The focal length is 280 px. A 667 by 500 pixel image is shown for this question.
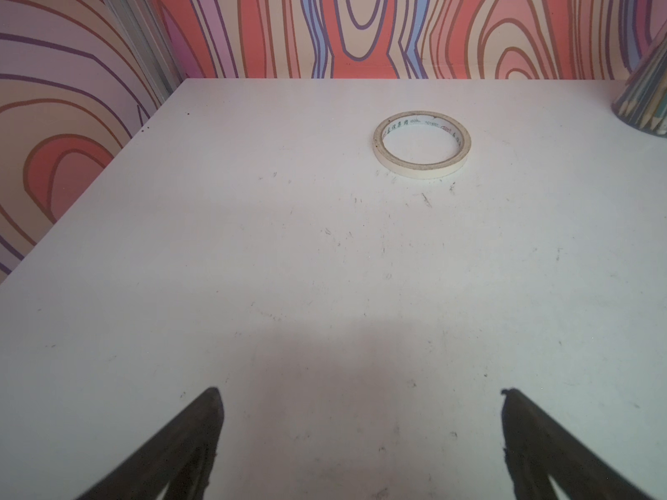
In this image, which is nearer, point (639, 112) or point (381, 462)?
point (381, 462)

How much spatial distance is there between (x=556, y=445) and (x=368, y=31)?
405 millimetres

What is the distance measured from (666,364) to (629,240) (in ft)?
0.284

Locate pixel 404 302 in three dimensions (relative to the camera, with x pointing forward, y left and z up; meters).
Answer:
(0.177, -0.046, -0.032)

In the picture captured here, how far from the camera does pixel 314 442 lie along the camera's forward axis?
141 mm

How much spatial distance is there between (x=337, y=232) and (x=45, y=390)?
0.622 feet

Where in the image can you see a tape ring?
(422, 145)

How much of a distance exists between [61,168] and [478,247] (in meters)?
0.390

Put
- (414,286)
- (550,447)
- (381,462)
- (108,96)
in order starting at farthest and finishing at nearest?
(108,96) → (414,286) → (381,462) → (550,447)

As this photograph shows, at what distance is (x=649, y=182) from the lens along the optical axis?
214 millimetres

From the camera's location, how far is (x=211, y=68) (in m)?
0.398

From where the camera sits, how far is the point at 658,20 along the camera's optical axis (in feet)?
0.931

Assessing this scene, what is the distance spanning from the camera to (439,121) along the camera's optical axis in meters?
0.275

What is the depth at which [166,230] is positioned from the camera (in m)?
0.234

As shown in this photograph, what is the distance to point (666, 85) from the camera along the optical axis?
222 millimetres

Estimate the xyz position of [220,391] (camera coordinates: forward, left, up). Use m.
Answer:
(0.160, 0.061, -0.072)

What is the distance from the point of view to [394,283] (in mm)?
185

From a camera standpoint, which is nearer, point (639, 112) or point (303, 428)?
point (303, 428)
